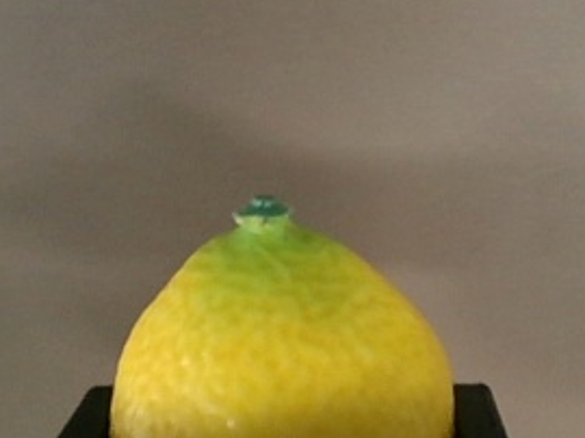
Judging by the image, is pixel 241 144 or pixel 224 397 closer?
pixel 224 397

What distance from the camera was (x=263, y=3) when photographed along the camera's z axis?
21.0cm

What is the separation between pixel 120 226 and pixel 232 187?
0.122 feet

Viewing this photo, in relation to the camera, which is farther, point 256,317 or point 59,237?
point 59,237

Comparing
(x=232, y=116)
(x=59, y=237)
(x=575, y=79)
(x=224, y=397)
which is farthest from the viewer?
(x=59, y=237)

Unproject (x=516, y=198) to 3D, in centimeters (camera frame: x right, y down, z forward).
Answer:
(6.1, -0.6, 22.5)

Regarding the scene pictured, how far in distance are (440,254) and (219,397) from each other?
127mm

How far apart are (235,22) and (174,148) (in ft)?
0.135

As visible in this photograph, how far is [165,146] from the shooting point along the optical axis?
235mm

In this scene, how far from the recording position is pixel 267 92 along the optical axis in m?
0.222

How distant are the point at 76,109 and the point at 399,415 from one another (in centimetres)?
14.5

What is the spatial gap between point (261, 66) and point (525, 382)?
12.3cm

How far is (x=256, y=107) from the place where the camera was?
0.737 feet

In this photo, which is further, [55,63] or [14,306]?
[14,306]

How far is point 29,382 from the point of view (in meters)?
0.285

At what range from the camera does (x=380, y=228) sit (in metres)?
0.236

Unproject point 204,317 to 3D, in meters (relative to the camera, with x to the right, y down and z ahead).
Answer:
(-0.013, 0.014, 0.129)

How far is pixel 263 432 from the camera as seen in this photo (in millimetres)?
120

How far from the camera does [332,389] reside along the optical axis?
0.122 metres

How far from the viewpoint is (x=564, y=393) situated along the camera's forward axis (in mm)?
253

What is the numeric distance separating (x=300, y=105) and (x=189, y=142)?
0.033 metres

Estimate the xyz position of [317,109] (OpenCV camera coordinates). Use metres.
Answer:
(0.007, -0.029, 0.222)

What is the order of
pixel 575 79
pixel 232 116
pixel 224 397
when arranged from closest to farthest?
pixel 224 397, pixel 575 79, pixel 232 116
